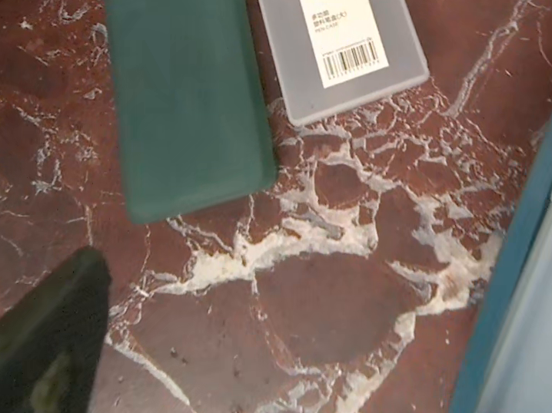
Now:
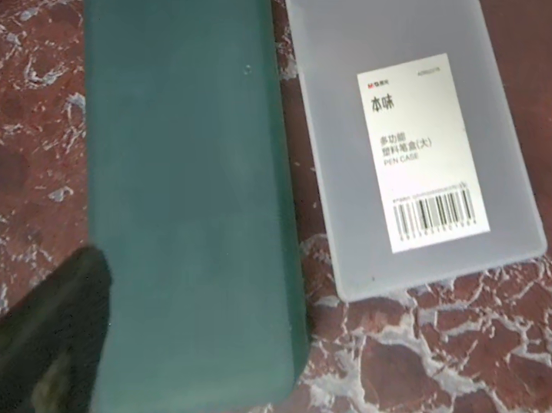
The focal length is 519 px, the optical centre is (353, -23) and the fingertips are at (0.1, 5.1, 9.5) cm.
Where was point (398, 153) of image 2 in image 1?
[324, 24]
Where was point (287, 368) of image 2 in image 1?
[258, 171]
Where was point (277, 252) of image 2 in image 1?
[247, 100]
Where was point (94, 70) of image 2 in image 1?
out of view
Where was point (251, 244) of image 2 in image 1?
[228, 95]
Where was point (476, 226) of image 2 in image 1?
[379, 64]
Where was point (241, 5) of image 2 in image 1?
out of view
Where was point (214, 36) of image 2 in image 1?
out of view
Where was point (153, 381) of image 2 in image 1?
[164, 187]
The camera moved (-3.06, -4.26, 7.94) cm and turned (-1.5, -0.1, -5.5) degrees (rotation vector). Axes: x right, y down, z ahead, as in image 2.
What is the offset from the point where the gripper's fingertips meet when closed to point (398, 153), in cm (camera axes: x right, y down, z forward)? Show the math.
Same point in image 1: (324, 24)
Lens distortion: small
Without the rotation = (324, 24) rotated by (1.5, 0.1, 5.5) degrees = (321, 7)
Shift in y = 7 − 153 = -146 px
Pixels from centre = 7 − (-23) = 30 px
Depth = (focal length × move down − pixels from centre × move ahead) / shift = (519 × (-4.26) − 30 × 7.94) / (-146) = (-2210.94 − 238.2) / (-146) = -2449.14 / (-146) = 16.8 cm
Right of the camera ≈ 1.5 cm
Down from the camera ≈ 5.3 cm
Offset = (right, down, depth) − fingertips = (1.5, 5.3, 16.8) − (0.1, 5.1, 9.5) = (1.4, 0.2, 7.3) cm
Is that point where the fingertips would close? no
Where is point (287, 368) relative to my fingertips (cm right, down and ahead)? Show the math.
Same point in image 1: (258, 171)
Lens distortion: small
Without the rotation = (258, 171) rotated by (1.5, 0.1, 5.5) degrees = (242, 146)
Shift in y = 146 − 368 = -222 px
Pixels from centre = 146 − (-23) = 169 px
Depth = (focal length × move down − pixels from centre × move ahead) / shift = (519 × (-4.26) − 169 × 7.94) / (-222) = (-2210.94 − 1341.86) / (-222) = -3552.8 / (-222) = 16.0 cm
Right of the camera ≈ -2.0 cm
Down from the camera ≈ 11.3 cm
Offset = (right, down, depth) − fingertips = (-2.0, 11.3, 16.0) − (0.1, 5.1, 9.5) = (-2.1, 6.2, 6.5) cm
Is that point where the fingertips would close? no
